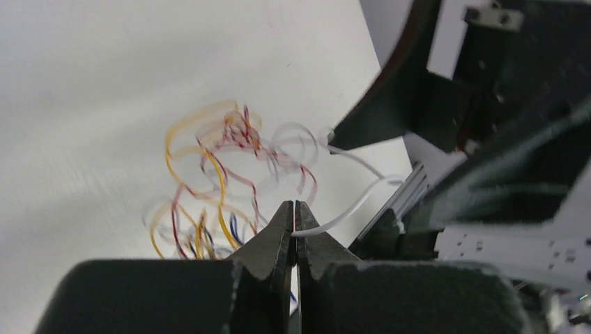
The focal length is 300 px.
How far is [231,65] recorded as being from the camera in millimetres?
434

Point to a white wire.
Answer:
(350, 210)

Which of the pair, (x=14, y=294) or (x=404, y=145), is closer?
(x=14, y=294)

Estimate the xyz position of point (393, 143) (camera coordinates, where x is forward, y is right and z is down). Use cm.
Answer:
(72.9, 22.8, -5.9)

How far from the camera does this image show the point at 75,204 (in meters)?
0.296

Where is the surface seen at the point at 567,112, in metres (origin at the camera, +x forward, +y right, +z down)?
(0.130, 0.118, -0.024)

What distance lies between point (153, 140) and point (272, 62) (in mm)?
234

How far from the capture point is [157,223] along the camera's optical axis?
13.65 inches

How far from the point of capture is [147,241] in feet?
1.107

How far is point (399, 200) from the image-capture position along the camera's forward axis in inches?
28.54

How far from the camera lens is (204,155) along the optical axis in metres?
0.395

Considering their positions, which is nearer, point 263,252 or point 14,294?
point 263,252

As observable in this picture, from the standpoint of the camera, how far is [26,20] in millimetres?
283

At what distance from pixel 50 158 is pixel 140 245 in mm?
124

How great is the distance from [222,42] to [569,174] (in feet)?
1.364

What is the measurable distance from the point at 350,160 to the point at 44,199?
1.559 ft

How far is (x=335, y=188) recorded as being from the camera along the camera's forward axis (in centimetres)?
56.7

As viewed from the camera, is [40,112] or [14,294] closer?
[14,294]
